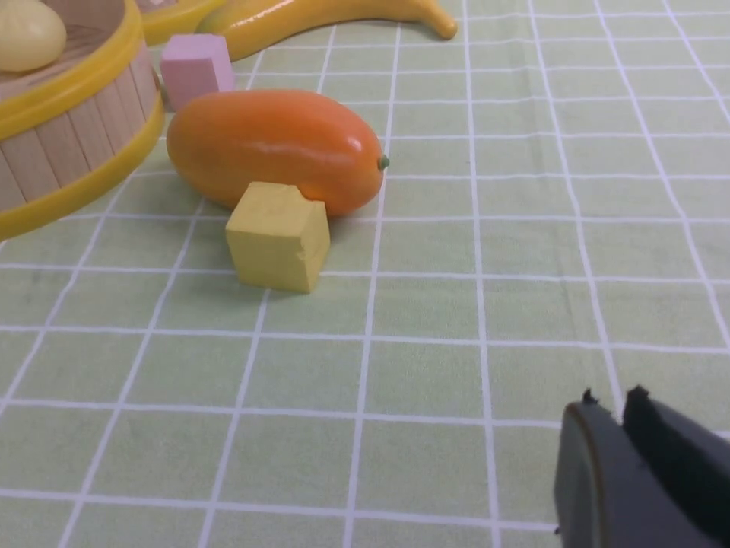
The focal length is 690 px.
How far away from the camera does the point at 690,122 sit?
39.9cm

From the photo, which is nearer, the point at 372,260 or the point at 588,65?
the point at 372,260

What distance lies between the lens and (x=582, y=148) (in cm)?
39.0

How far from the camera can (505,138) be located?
0.402m

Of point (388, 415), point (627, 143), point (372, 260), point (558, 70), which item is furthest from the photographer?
point (558, 70)

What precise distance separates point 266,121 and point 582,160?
6.86 inches

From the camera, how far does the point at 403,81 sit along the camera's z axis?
45.8 centimetres

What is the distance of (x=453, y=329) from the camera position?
30.0cm

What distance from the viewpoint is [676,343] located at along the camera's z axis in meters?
0.287

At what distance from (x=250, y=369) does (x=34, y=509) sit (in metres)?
0.095

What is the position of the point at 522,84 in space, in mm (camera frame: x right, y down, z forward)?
(100, -120, 444)

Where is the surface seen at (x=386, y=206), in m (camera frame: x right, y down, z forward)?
(0.011, -0.035, 0.364)

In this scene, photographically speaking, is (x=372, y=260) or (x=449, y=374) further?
(x=372, y=260)

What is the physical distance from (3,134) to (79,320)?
0.100 meters

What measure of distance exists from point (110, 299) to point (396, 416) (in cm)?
15.2

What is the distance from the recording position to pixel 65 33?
0.455 metres

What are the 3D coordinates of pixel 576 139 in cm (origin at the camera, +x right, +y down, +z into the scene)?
(11.8, -7.5, 39.5)

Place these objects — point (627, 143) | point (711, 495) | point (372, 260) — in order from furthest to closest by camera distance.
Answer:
point (627, 143)
point (372, 260)
point (711, 495)

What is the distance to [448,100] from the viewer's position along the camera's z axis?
17.16 inches

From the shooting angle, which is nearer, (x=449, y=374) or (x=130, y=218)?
(x=449, y=374)

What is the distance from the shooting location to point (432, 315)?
0.306m

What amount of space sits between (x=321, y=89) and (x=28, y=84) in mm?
182

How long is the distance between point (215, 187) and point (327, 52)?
0.649ft
